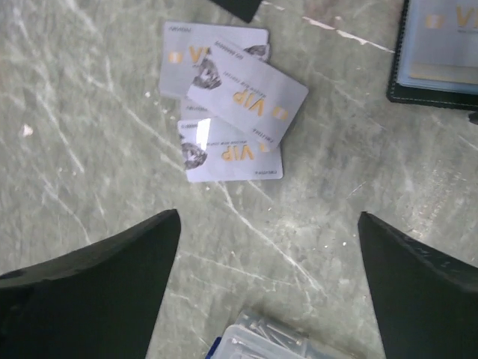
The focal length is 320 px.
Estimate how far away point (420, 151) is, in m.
0.243
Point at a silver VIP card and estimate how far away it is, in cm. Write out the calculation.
Location: (225, 158)
Edge pixels: (229, 124), (231, 180)
Apparent span = √((231 − 229)² + (180 − 124)²) = 56 px
True span ≈ 4.6 cm
Depth = focal length × true span ÷ apparent span = 320 × 4.6 ÷ 56 = 26.3 cm
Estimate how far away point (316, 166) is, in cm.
26.1
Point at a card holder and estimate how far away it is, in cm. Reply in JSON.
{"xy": [402, 94], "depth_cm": 23.4}
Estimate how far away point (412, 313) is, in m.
0.088
